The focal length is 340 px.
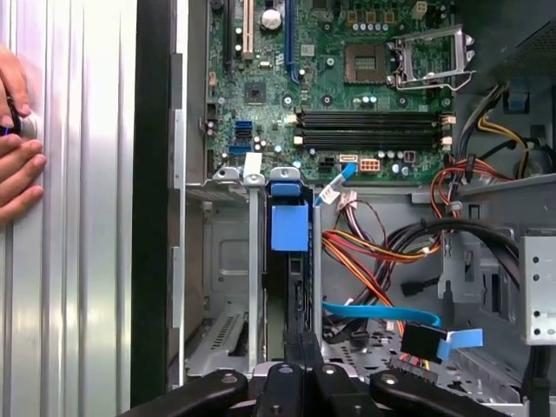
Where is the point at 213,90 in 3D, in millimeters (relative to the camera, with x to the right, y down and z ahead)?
(-65, -123, 346)

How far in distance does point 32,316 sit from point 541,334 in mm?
440

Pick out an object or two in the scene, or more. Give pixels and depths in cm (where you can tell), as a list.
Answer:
- drive cage [227,261]: 35.6 cm
- cables [373,251]
- disk [294,269]: 20.5 cm

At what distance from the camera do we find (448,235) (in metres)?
0.297

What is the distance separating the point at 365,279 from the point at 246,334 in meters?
0.109

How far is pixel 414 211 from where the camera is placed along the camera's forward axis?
352 mm

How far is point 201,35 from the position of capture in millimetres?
332

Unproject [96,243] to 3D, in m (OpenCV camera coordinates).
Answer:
(-0.191, 0.032, 0.360)

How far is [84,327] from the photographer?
35.7 centimetres

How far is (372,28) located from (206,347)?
330 mm

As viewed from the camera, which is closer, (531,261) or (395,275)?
(531,261)

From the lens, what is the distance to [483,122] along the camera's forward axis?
0.312 meters

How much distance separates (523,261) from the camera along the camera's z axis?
0.640 ft

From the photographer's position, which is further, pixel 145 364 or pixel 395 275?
pixel 395 275

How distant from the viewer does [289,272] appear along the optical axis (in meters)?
0.204

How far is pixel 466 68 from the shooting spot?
320mm

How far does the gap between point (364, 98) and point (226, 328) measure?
0.825 ft
